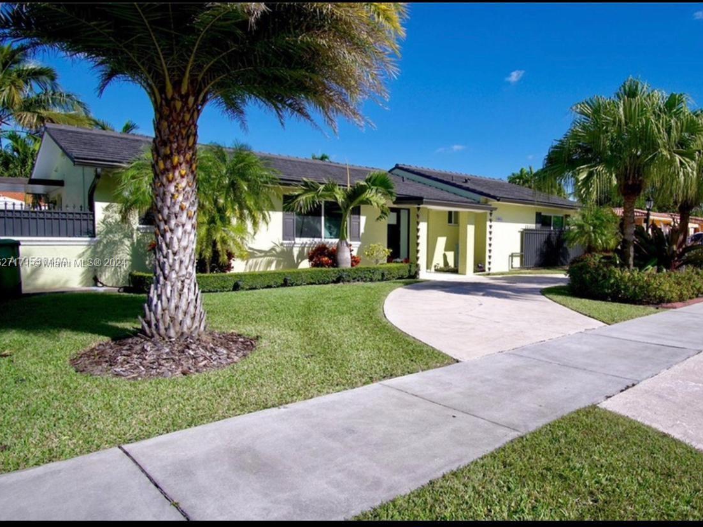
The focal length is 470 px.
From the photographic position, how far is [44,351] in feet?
20.3

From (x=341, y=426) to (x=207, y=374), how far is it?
214 cm

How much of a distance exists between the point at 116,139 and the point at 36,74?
12.3 metres

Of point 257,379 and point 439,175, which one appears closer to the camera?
point 257,379

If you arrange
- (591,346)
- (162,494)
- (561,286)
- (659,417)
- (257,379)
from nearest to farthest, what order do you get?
(162,494) → (659,417) → (257,379) → (591,346) → (561,286)

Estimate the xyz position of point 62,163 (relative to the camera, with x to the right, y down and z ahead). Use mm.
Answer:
(-9194, -3170, 14817)

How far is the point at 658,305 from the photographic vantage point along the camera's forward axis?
11.1 meters

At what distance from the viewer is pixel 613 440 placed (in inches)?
150

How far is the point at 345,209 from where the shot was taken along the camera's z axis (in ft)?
48.3

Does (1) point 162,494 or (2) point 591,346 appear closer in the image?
(1) point 162,494

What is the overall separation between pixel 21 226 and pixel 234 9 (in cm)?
924

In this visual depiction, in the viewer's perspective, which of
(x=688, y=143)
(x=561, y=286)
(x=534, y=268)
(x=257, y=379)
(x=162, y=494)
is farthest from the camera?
(x=534, y=268)

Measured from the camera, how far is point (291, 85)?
6.64 meters

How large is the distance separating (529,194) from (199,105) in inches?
795

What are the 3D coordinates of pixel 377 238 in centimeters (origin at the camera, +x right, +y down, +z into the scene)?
(97, -92, 1749)

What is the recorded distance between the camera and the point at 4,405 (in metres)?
4.46

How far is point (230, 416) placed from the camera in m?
4.33

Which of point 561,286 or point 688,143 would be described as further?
point 561,286

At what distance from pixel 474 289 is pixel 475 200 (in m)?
7.06

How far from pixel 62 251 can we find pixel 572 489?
12260 millimetres

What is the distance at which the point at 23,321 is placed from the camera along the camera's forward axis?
25.8 feet

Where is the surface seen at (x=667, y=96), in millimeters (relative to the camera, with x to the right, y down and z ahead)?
(7901, -4176, 11666)

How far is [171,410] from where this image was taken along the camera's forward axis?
443 centimetres
